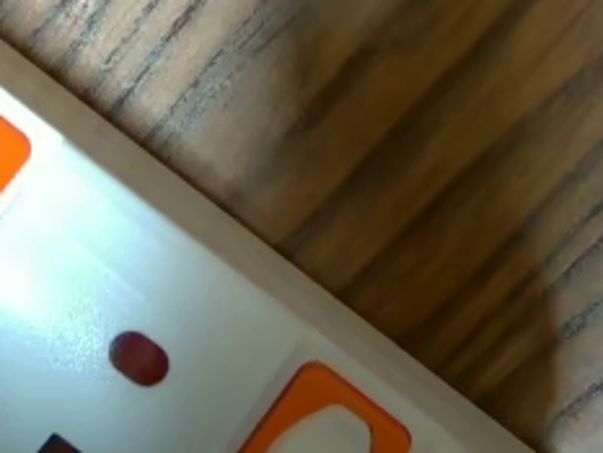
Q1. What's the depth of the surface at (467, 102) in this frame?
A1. 11.0 centimetres

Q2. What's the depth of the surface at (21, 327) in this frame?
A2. 9.3 centimetres

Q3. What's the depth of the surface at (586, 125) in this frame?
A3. 11.0 centimetres

